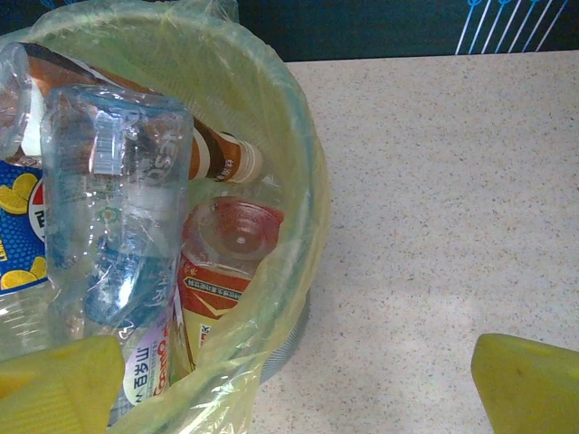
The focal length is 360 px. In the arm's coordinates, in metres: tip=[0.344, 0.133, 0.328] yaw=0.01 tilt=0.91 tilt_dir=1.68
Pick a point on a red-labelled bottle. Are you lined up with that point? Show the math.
Red-labelled bottle: pixel (222, 271)
Spot straight below the gripper: (332, 378)
Offset right in the picture ≈ -0.050 m
Offset up in the picture ≈ 0.047 m
Picture right, in the arm's axes = (cos(yaw), sin(yaw)) = (cos(0.01), sin(0.01)) = (1.000, 0.010)
Picture up, in the arm's axes = (-sin(yaw), cos(yaw)) = (-0.010, 1.000)
Move = offset right · picture right + offset up · picture up = -0.050 · (1.000, 0.010) + 0.047 · (-0.010, 1.000) = (-0.050, 0.046) m
New position = tip + move = (0.344, 0.133) + (-0.050, 0.046) = (0.294, 0.179) m
Distance to move = √((-0.050)² + 0.046²) = 0.068 m
Lined up (within 0.02 m)? 0.068 ≥ 0.02, so no
